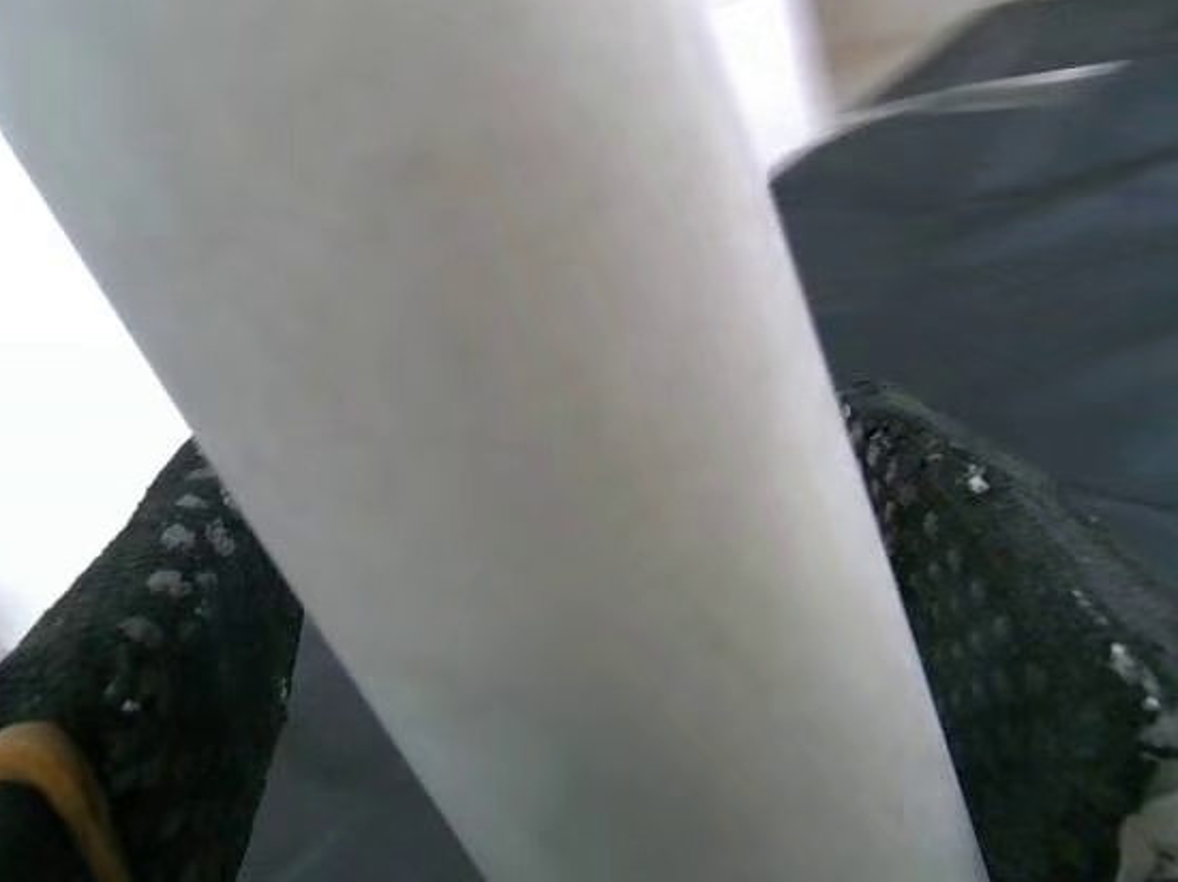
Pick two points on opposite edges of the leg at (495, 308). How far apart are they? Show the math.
Actual span ≈ 4.3 cm
Edges: (226, 482), (750, 145)
Span in pixels = √((750 - 226)² + (482 - 145)²) = 623 px
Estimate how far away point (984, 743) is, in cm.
6.4
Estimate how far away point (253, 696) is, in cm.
6.8
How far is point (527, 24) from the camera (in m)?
0.05
